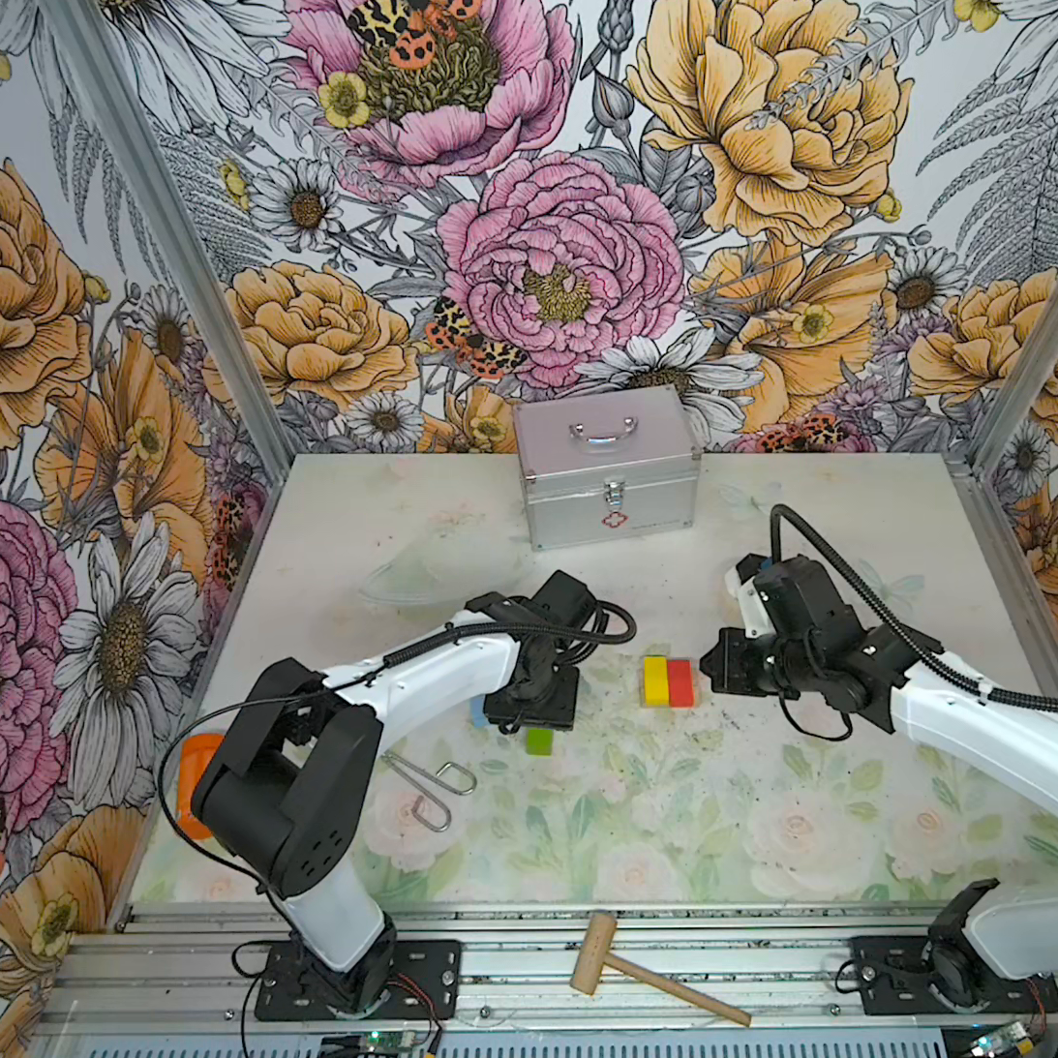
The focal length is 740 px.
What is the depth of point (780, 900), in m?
0.809
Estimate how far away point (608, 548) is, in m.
1.135
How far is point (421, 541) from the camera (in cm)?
111.5
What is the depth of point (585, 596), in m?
0.767
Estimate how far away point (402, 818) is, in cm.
85.9
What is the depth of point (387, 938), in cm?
66.9
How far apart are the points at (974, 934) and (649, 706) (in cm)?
42.1
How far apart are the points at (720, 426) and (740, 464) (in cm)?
8.4
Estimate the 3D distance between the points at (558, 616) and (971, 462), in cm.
89.5
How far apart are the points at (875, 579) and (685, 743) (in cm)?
39.5
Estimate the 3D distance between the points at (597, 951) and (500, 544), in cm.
56.5
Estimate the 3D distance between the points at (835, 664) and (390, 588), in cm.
68.7
